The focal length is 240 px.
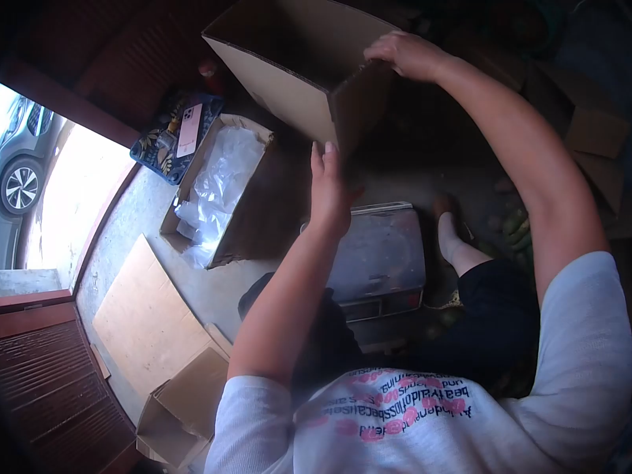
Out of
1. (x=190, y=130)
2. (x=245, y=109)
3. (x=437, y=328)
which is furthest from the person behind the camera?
(x=245, y=109)

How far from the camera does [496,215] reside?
65.0 centimetres

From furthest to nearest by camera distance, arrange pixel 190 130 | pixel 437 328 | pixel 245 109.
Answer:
pixel 245 109 → pixel 437 328 → pixel 190 130

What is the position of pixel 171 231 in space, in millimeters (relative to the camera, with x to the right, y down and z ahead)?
(-372, -14, 547)

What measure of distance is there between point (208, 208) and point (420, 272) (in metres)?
0.581

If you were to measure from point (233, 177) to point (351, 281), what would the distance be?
39.2 cm

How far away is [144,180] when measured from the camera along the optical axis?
2.672ft

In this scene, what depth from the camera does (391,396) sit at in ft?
0.776

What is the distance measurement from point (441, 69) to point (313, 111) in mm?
358

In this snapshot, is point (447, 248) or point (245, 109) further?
point (245, 109)

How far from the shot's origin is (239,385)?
0.228 meters

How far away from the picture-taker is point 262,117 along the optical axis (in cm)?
79.7

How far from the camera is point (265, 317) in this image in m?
0.270

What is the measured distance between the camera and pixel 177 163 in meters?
0.587

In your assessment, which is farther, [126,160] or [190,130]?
[126,160]

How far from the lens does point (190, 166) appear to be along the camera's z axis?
0.532 m

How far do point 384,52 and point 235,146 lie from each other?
16.60 inches

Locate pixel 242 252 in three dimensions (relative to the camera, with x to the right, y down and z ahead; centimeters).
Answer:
(-21.9, 4.5, 70.1)

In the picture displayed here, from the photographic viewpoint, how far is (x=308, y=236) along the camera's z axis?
292mm

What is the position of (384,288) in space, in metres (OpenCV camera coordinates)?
(0.183, 0.141, 0.629)

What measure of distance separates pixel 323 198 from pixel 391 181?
0.507 m

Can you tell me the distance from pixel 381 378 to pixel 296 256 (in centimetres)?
20.3
